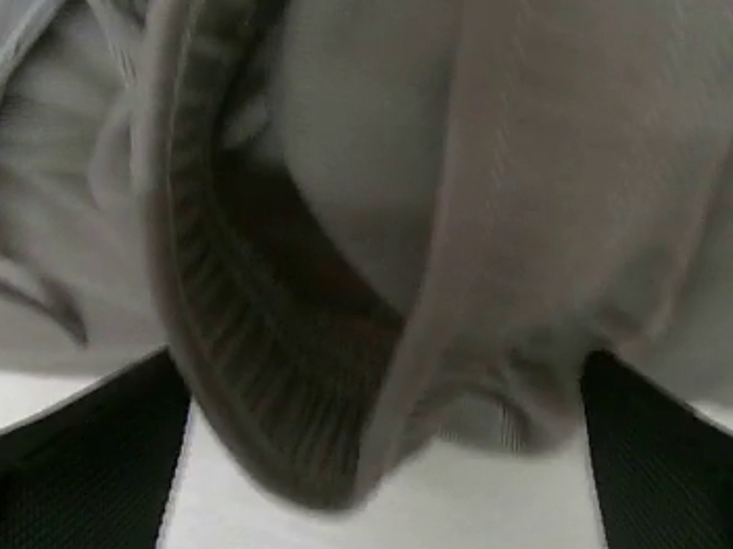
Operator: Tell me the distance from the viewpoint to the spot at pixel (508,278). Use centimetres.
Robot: 10.9 centimetres
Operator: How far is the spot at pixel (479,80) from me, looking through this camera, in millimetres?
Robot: 96 millimetres
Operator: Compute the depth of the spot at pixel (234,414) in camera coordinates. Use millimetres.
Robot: 131 millimetres
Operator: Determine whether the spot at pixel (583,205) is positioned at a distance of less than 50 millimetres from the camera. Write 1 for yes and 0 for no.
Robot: 0
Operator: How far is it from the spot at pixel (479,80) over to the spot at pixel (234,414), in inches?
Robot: 2.6 inches
